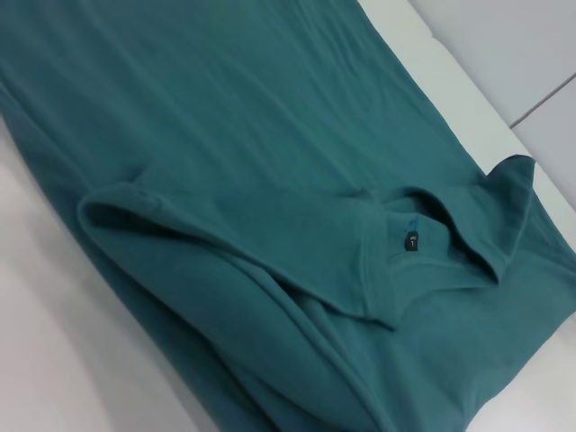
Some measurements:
Tell me the distance between pixel 33,241 and pixel 364,59. (in centimeters) 43.6 cm
What's the straight distance from pixel 522,54 over to pixel 423,22, in centimeters? 17.0 cm
Camera-wise, pixel 423,22 or pixel 438,140, which is closer? pixel 438,140
Which of pixel 553,35 and pixel 333,82 is at the greater distance from the camera? pixel 553,35
